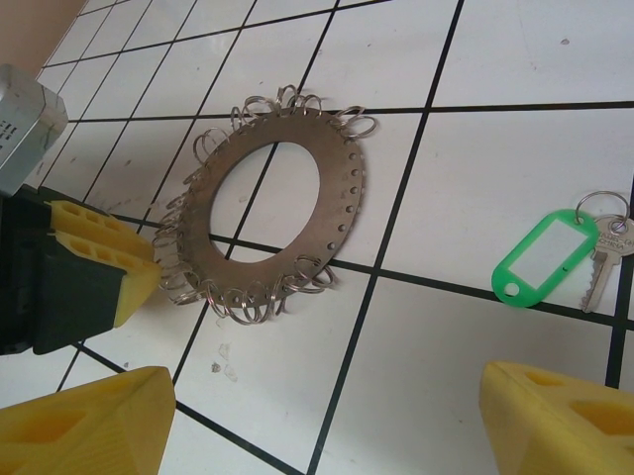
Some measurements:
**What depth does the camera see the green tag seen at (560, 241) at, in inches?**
Maybe 6.4 in.

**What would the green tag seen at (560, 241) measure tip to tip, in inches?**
About 2.0 in, I think.

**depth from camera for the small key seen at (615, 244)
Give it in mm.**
That's 153 mm.

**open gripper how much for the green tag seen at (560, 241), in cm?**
The green tag seen at (560, 241): about 2.2 cm.

